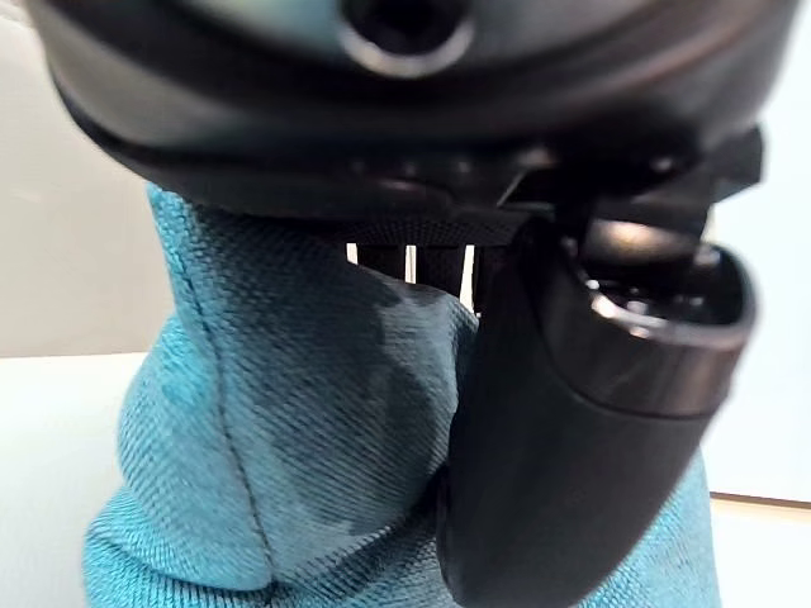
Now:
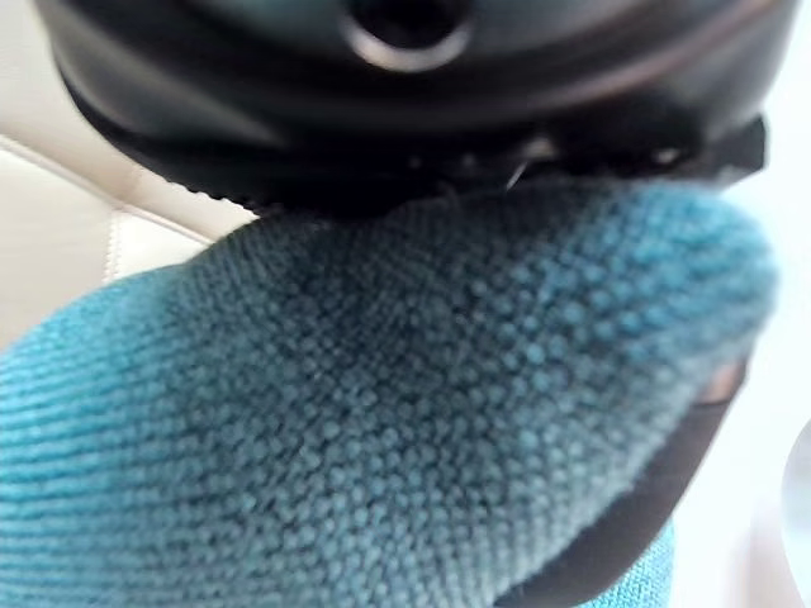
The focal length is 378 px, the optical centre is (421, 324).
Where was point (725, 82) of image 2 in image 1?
on the gripper
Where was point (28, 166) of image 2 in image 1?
out of view
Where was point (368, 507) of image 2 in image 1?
out of view
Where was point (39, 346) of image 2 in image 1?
out of view
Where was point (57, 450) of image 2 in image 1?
out of view
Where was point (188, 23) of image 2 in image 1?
on the gripper
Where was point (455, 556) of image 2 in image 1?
out of view
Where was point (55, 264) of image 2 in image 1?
out of view
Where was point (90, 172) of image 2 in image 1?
out of view
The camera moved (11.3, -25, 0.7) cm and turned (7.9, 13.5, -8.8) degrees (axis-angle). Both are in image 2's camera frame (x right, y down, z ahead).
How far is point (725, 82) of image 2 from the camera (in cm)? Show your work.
Same point in image 1: it moves with the camera, so can't triangulate
Estimated depth ≈ 4.2 cm
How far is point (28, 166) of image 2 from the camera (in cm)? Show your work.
Same point in image 1: out of view, so can't triangulate
Estimated depth ≈ 25.0 cm
